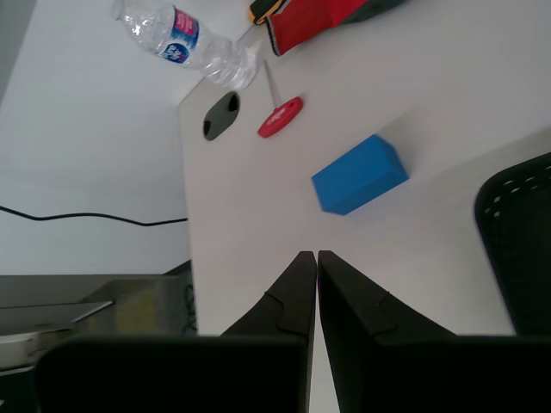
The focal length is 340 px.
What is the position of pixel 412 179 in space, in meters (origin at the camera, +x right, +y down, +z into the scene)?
(0.119, -0.026, 0.310)

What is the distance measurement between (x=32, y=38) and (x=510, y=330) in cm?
71.9

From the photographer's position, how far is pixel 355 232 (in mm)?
337

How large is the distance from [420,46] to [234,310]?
0.372 m

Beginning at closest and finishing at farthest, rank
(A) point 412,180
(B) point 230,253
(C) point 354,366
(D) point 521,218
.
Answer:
(C) point 354,366
(D) point 521,218
(A) point 412,180
(B) point 230,253

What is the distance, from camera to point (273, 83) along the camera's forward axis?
0.474m

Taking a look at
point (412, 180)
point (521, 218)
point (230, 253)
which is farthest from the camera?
point (230, 253)

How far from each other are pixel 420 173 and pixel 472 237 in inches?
2.92

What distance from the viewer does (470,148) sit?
28.3 centimetres

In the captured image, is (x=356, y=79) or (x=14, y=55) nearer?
(x=356, y=79)

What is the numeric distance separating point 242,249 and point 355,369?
1.286 ft

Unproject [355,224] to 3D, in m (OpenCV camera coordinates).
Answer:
(0.072, 0.017, 0.340)

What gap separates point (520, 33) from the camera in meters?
0.270

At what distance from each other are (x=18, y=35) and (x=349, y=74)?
0.513m

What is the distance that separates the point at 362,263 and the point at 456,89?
0.589 ft

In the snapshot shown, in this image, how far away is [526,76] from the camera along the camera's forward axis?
0.264m

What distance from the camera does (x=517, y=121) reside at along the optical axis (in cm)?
26.2

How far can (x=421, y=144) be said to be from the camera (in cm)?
31.2

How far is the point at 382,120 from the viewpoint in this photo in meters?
0.346

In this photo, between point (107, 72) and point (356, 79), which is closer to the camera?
point (356, 79)

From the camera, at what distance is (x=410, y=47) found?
1.102 ft

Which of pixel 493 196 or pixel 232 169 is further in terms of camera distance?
pixel 232 169

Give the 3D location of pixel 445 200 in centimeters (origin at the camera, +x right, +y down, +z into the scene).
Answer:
(13.9, -0.6, 28.7)
